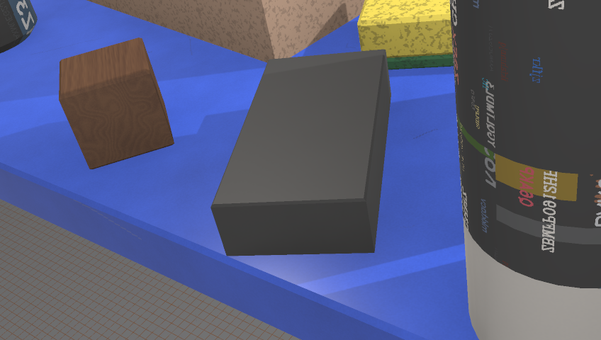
I need the actual distance from the box @ column 308, row 159 to the cube @ column 114, row 103, not the on-screen one. Report lengths in metres. Answer in JSON.
=> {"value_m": 0.101}
I need the actual distance from the surface at column 551, row 113 to the surface at column 493, row 335, not the on-screen one. Report lengths in metres. Answer in JSON.
=> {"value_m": 0.080}
I need the actual distance from the surface at column 431, row 32 to the surface at column 337, row 117, not the on-screen one. Report lengths in metres. Answer in JSON.
=> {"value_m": 0.084}
